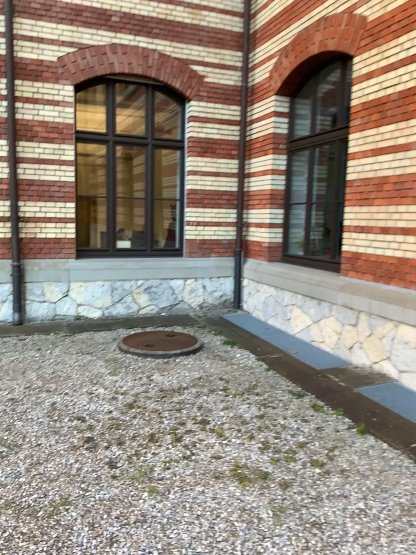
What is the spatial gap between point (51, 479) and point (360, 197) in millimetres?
3863

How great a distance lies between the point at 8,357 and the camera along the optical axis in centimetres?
496

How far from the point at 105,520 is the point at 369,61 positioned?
4.59 m

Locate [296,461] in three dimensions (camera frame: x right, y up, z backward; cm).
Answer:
(56, -117, -306)

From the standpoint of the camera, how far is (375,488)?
9.17ft

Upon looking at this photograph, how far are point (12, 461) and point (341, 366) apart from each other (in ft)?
10.3

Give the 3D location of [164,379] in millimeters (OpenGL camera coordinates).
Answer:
(-398, -942, -4421)

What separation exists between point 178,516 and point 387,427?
71.7 inches

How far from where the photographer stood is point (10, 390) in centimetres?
407

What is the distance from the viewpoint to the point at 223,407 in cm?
386

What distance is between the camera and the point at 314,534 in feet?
7.84

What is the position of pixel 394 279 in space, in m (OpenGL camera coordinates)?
(1.79, -0.02, -4.60)

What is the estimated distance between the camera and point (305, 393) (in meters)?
4.21

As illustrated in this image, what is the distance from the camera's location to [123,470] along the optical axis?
9.45 feet

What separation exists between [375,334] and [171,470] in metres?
2.78

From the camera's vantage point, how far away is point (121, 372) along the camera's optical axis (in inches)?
180

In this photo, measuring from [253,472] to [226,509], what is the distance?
1.33 ft

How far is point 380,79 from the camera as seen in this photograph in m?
4.61
